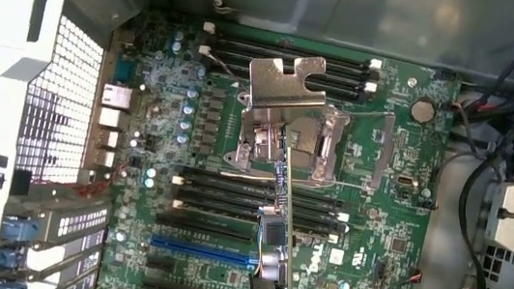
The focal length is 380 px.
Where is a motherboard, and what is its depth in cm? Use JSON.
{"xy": [188, 189], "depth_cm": 34.0}
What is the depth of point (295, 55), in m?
0.337
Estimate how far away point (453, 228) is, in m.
0.347
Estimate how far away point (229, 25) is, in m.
0.338
